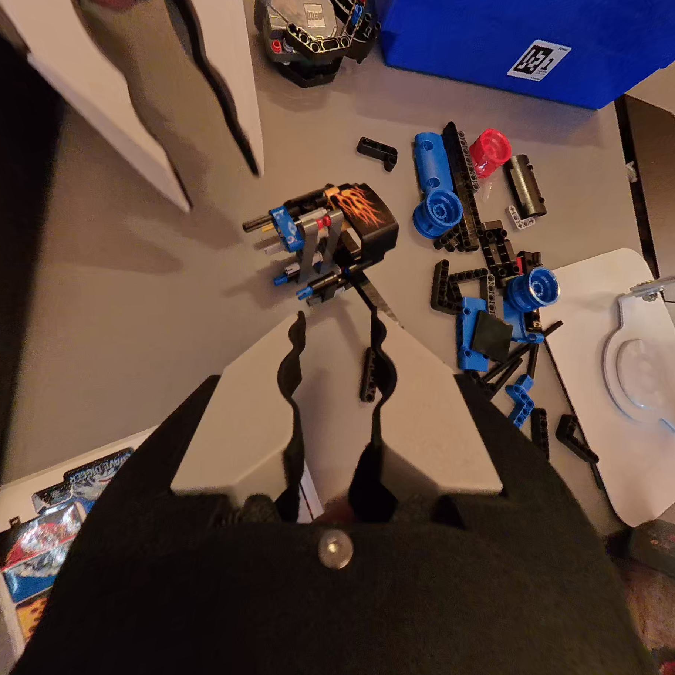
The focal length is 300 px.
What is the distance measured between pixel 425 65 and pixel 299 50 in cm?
12.4

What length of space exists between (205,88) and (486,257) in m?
0.241

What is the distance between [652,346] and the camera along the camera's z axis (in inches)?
10.79

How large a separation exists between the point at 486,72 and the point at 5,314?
391 millimetres

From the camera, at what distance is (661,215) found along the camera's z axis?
33.6 centimetres

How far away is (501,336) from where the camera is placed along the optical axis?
227 mm

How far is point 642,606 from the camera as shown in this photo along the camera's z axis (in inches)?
7.88

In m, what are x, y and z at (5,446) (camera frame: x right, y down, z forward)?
(-0.159, 0.053, 0.142)

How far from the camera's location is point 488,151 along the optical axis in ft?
0.844

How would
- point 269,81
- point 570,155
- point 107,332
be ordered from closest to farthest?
point 107,332, point 269,81, point 570,155

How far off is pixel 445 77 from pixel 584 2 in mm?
98

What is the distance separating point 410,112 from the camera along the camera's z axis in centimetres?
25.5

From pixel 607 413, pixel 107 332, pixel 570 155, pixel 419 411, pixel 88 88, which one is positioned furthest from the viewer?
pixel 570 155

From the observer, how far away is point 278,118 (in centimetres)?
21.8

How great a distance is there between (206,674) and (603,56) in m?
0.447

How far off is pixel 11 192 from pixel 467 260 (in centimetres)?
28.5

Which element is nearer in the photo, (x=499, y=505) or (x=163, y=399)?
(x=499, y=505)

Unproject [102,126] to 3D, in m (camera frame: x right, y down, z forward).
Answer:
(-0.092, -0.082, 0.119)

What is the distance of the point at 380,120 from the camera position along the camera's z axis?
0.804ft

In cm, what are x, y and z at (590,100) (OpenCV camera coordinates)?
(26.7, -24.8, 31.7)

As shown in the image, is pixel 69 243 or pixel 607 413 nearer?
pixel 69 243

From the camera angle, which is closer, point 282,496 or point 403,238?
point 282,496

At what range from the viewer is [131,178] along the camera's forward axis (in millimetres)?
182
